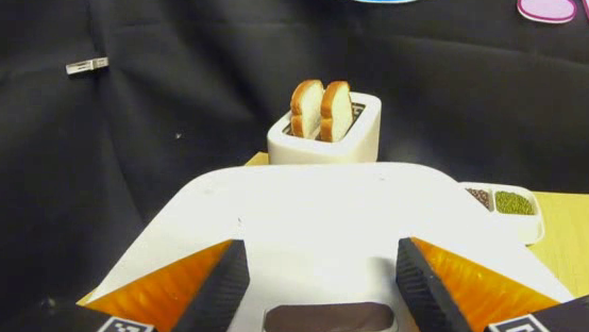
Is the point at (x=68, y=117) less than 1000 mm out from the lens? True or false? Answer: True
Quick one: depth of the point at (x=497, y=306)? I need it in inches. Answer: 3.6 in
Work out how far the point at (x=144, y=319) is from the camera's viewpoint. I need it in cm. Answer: 9.5 cm
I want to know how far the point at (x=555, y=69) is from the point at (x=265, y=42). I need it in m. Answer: 0.556 m
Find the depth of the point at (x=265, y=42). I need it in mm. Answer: 613 mm
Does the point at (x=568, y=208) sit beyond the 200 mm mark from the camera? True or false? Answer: True
